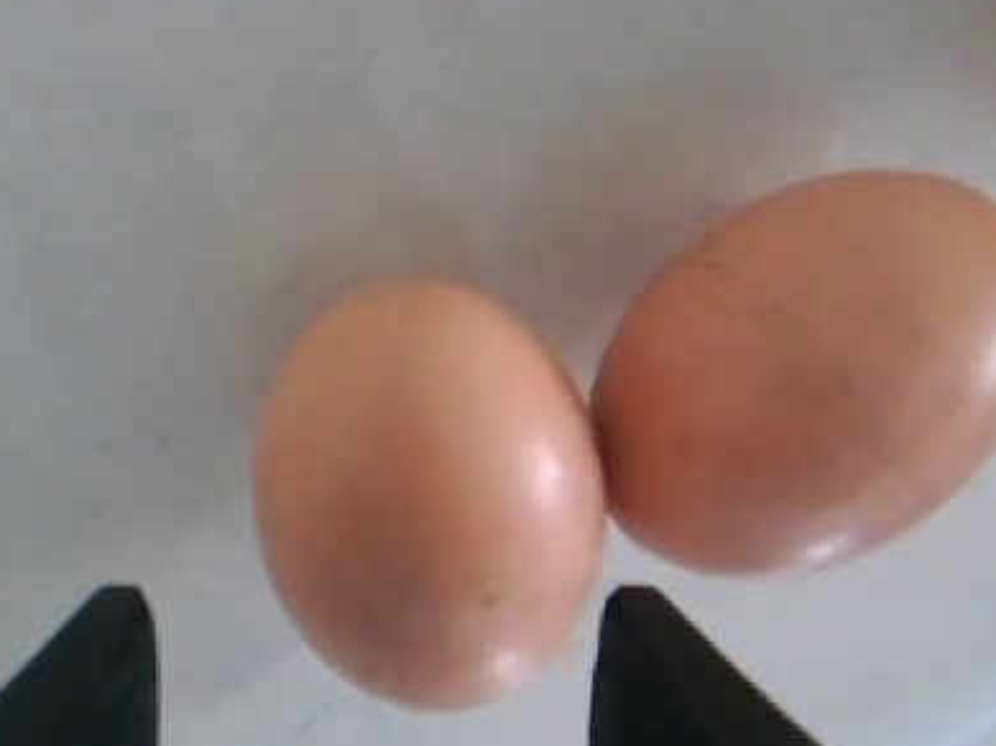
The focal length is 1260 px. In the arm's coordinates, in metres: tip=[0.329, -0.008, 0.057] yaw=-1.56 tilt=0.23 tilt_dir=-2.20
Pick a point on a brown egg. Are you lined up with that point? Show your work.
Brown egg: at (821, 369)
Going straight down, the gripper lands at: (358, 562)
Gap right in the picture ≈ 0.053 m
Gap up in the picture ≈ 0.017 m
Picture right, in the arm's axes = (cos(yaw), sin(yaw)) = (cos(-1.56), sin(-1.56)) = (0.011, -1.000)
Picture up, in the arm's axes = (-sin(yaw), cos(yaw)) = (1.000, 0.011)
Move = gap right × picture right + gap up × picture up = 0.053 × (0.011, -1.000) + 0.017 × (1.000, 0.011) = (0.018, -0.053) m
New position = tip + move = (0.329, -0.008) + (0.018, -0.053) = (0.347, -0.061) m
Distance to move = √(0.018² + (-0.053)²) = 0.056 m
Lined up (within 0.02 m)? 0.056 ≥ 0.02, so no
